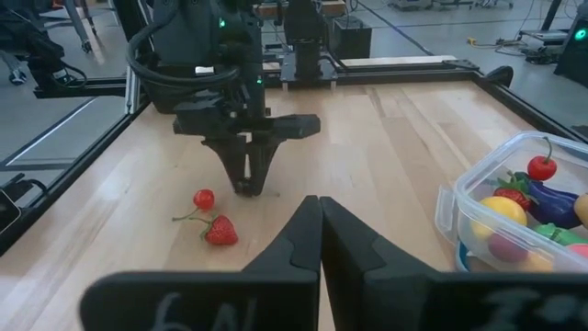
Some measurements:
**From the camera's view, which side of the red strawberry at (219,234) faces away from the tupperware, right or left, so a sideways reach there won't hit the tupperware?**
Left.

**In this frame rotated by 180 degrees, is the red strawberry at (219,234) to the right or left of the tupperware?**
Right.

